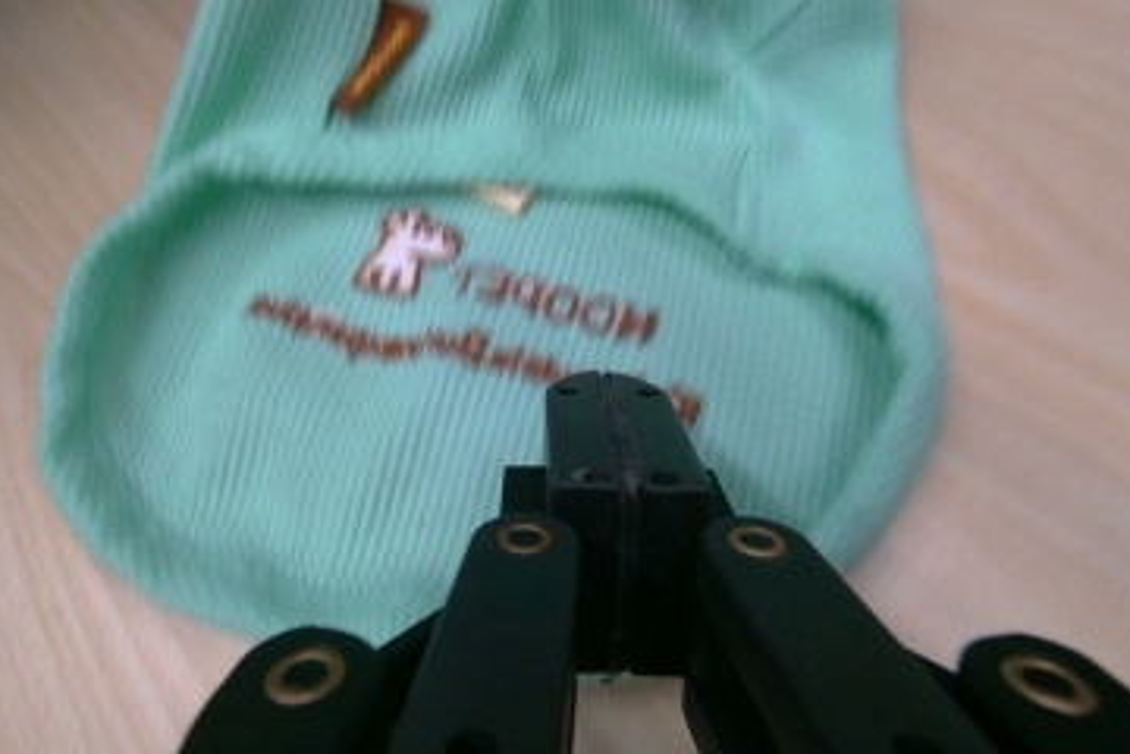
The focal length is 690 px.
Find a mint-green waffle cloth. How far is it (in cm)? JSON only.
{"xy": [324, 325], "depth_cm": 13.0}
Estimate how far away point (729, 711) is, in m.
0.063
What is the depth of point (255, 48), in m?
0.146
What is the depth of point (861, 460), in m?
0.124
